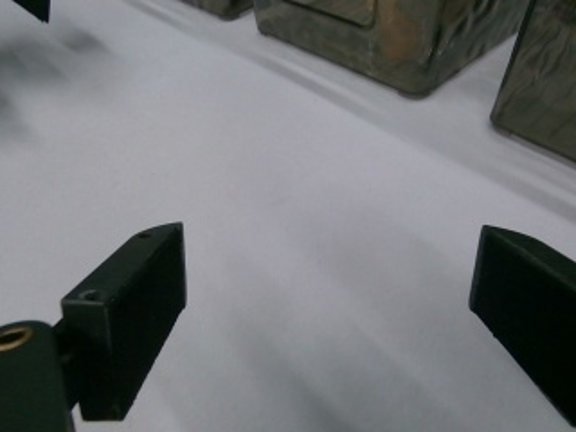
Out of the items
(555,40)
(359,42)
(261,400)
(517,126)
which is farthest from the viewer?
(359,42)

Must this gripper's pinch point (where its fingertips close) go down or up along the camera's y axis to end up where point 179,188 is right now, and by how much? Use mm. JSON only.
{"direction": "up", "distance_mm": 20}

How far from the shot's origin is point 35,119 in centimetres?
25.3

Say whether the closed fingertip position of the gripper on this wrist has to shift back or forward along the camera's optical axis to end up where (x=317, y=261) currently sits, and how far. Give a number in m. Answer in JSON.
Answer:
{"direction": "forward", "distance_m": 0.046}

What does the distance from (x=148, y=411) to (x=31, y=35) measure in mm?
360

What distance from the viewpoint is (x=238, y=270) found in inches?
6.29

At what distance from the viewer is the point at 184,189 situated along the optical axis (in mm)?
194

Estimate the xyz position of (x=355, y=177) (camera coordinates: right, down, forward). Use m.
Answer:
(0.032, -0.018, 0.186)

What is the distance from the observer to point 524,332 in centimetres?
8.0

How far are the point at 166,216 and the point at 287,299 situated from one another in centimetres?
7.4

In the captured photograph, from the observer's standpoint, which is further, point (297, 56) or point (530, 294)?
point (297, 56)

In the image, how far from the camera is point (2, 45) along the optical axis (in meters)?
0.34

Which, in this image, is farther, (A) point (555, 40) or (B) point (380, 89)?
(B) point (380, 89)

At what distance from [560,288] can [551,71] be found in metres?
0.13

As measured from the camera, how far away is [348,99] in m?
0.23

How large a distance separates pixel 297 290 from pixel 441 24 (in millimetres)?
148

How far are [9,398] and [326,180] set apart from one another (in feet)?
0.51

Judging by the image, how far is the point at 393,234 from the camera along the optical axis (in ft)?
0.53

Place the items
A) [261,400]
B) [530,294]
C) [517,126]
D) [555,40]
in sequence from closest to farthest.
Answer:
1. [530,294]
2. [261,400]
3. [555,40]
4. [517,126]

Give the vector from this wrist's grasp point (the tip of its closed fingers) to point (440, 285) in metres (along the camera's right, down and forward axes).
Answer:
(0.048, 0.019, 0.034)

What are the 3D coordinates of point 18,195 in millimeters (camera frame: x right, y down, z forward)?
(-142, -11, 206)

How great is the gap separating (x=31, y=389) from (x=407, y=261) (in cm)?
13.2

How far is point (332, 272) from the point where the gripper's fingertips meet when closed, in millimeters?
45

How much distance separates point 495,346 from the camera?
0.13m

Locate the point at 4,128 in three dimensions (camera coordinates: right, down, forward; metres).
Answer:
(-0.182, -0.056, 0.251)

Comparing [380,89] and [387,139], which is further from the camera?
[380,89]

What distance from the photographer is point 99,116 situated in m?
0.25
